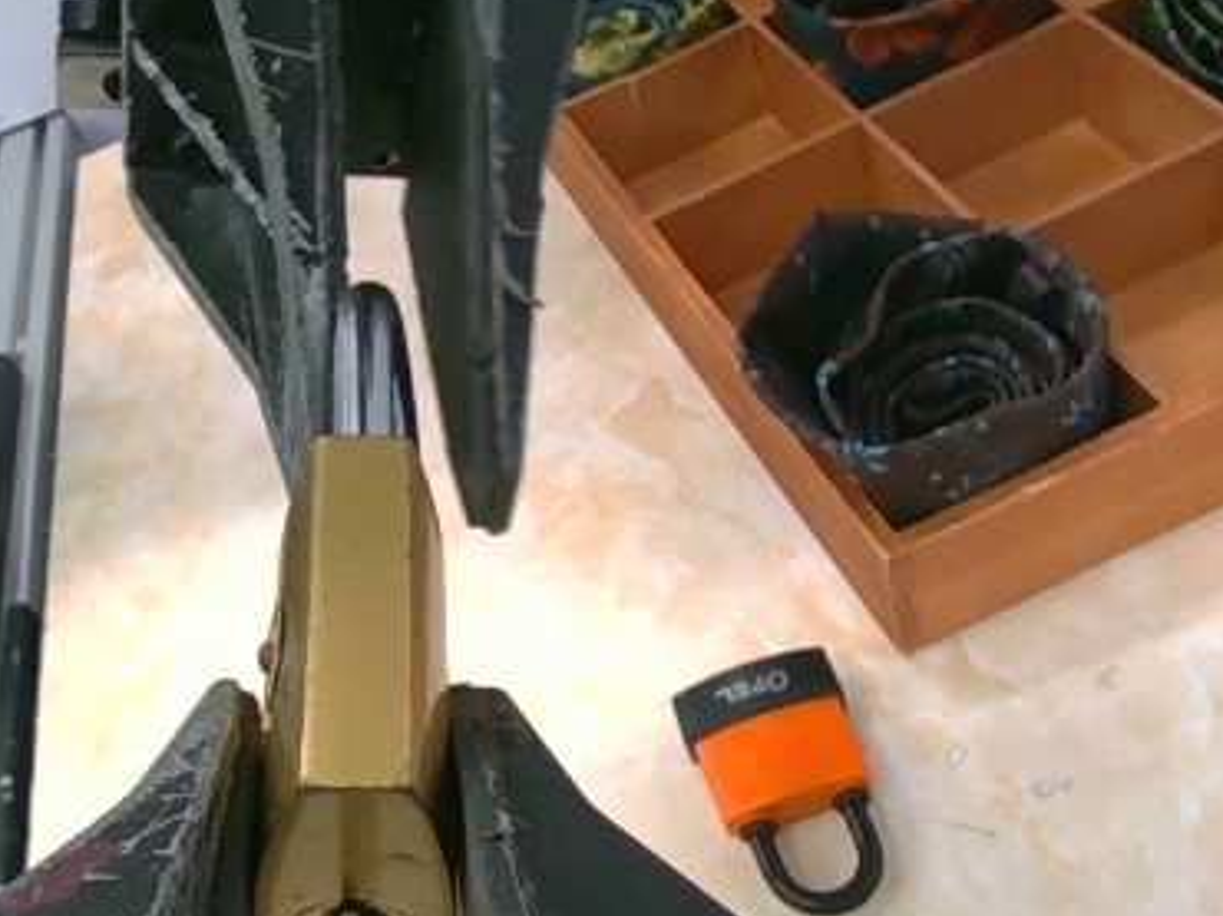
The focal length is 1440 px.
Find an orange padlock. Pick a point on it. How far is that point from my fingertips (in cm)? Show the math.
Where the fingertips would meet: at (375, 714), depth ≈ 14.9 cm
Orange padlock: at (758, 719), depth ≈ 39.6 cm
Forward = object depth - fingertip depth = 39.6 - 14.9 = 24.7 cm
Right of the fingertips ≈ 9.9 cm
Down from the fingertips ≈ 3.6 cm
Straight-line distance = √(forward² + right² + down²) = √(24.7² + 9.9² + 3.6²) = 26.9 cm
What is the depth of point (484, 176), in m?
0.174
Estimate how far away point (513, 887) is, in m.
0.091
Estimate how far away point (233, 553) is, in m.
0.541
